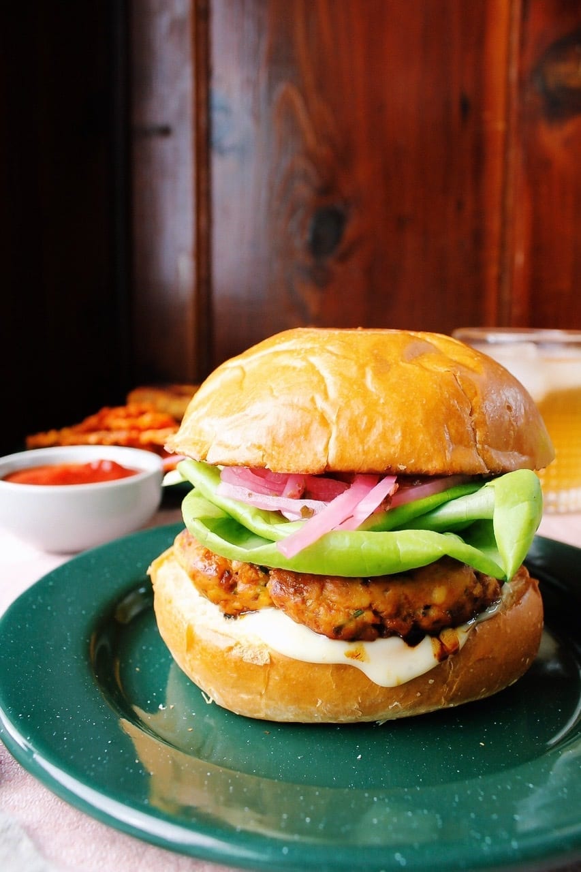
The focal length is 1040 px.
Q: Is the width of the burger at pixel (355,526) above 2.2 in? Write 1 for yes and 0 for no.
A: 1
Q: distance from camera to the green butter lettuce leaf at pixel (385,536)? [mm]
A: 268
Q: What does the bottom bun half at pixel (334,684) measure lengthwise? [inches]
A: 3.8
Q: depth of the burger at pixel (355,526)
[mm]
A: 272
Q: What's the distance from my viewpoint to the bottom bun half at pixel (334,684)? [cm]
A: 27.3
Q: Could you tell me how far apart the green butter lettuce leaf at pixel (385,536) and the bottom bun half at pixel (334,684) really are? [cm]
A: 4.2
